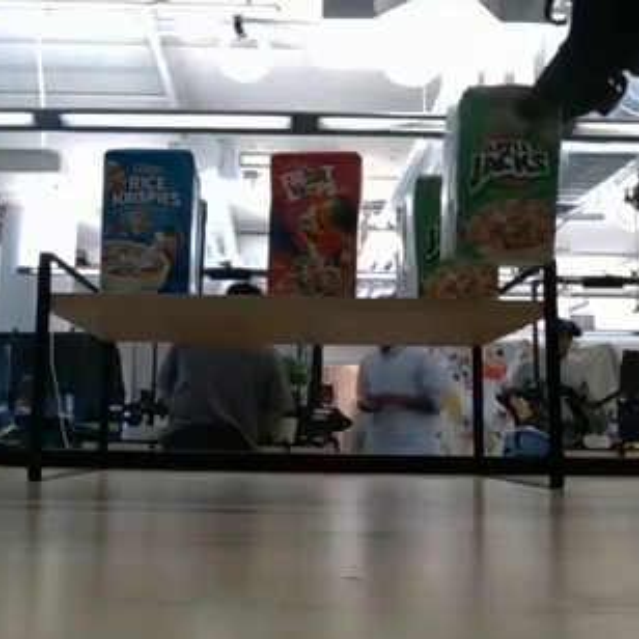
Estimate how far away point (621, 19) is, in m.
0.44
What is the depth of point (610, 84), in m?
0.55
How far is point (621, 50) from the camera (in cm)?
44.7
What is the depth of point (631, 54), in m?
0.44
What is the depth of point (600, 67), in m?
0.46
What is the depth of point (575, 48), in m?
0.47
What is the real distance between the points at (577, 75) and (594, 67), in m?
0.01
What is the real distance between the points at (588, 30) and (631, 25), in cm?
2.9
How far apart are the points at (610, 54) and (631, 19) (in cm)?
2.2
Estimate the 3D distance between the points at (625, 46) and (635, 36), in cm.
0.9
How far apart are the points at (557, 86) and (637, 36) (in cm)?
5.4
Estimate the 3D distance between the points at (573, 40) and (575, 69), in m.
0.02
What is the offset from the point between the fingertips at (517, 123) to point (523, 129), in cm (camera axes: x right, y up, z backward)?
0.9, 0.0, -1.3
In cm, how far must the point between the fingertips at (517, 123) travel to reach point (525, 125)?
1.7
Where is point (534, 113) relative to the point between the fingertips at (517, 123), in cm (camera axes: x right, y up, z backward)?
0.4, -0.1, 2.2
